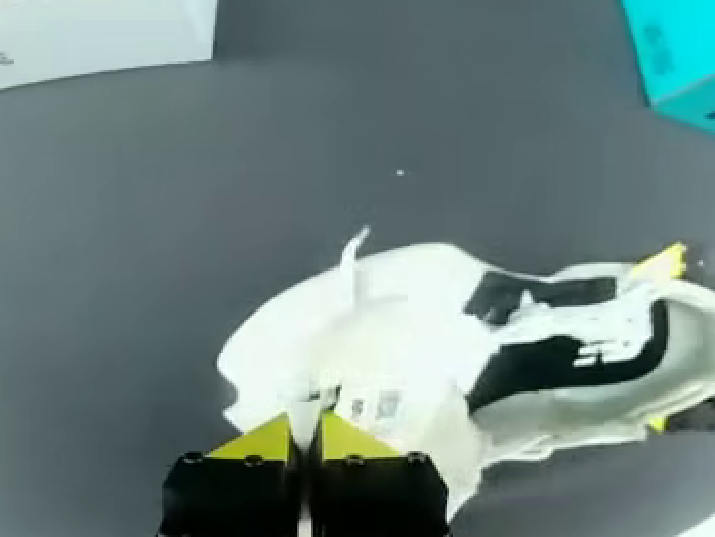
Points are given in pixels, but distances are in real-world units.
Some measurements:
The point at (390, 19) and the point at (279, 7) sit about 7.3 cm from each other.
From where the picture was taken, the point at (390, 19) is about 25.0 cm away.
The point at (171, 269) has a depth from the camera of 22.9 cm.
